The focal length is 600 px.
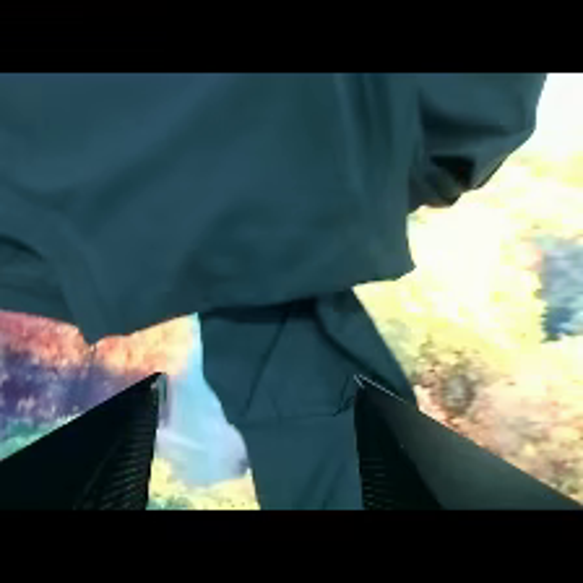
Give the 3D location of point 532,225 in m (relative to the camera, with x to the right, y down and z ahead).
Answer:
(0.152, -0.054, 0.325)

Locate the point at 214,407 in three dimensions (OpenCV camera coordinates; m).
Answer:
(-0.022, 0.049, 0.349)

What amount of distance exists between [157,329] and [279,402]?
87 millimetres

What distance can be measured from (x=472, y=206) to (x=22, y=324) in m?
0.276

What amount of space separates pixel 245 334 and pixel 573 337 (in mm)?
176

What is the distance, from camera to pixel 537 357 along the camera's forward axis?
32.1 centimetres

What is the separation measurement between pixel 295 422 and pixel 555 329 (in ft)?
0.485

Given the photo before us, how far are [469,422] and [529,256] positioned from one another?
0.315 feet

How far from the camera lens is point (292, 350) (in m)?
0.336

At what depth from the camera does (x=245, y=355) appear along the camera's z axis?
341 millimetres

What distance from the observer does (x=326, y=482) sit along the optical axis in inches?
12.81

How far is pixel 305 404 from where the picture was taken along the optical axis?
32.8 cm

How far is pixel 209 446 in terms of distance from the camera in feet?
1.146

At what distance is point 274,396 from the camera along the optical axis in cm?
33.1

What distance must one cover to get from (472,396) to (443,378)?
1.8 centimetres

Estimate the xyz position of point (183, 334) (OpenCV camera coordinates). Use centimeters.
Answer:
(-4.1, 0.6, 35.4)

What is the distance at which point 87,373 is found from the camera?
0.366 metres

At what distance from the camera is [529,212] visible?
0.325 m
